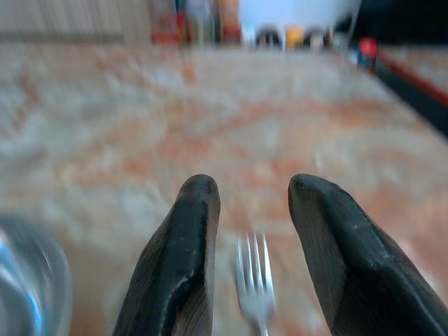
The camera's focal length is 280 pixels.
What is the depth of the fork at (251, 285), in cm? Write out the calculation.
True span ≈ 2.3 cm
Opposite edges: (237, 288), (272, 283)
Span in pixels = sqrt((272 - 237)^2 + (288 - 283)^2) = 35 px
Depth = focal length * true span / span in pixels = 280 * 2.3 / 35 = 18.4 cm
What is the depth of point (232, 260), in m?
0.20
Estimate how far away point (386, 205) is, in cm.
24.6
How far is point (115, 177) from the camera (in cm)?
27.4
